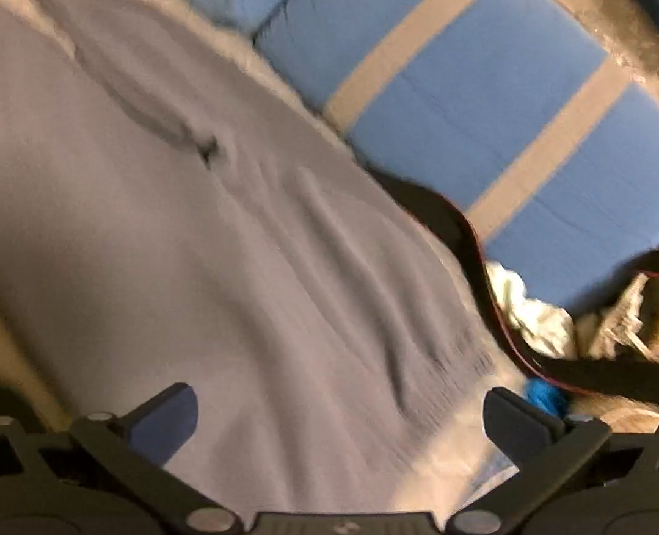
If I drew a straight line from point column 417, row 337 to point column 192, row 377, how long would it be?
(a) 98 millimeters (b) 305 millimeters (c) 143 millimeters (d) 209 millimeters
(d) 209 millimeters
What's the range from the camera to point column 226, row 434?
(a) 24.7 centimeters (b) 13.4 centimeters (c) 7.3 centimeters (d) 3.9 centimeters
(a) 24.7 centimeters
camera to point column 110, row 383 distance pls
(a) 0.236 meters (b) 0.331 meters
(a) 0.236 meters
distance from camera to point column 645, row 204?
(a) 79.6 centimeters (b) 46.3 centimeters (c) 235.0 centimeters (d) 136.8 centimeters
(b) 46.3 centimeters
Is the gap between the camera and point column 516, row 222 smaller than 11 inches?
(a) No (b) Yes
(a) No
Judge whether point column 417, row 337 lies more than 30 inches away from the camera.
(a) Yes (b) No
(b) No
